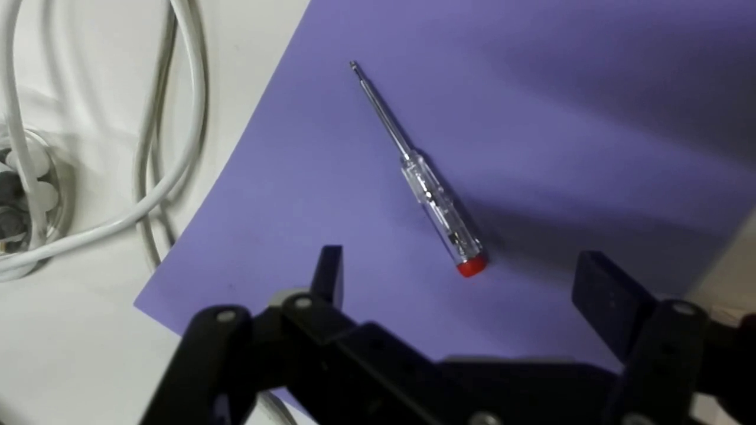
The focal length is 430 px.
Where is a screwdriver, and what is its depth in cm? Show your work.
Pixel: (440, 206)
Edge pixels: (354, 60), (478, 272)
Apparent span = sqrt((478 - 354)^2 + (272 - 60)^2) = 246 px
Real span: about 14.0 cm
Distance = focal length * real span / apparent span = 430 * 14.0 / 246 = 24.5 cm
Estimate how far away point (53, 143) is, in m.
0.315
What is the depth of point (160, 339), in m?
0.303
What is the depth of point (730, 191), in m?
0.210
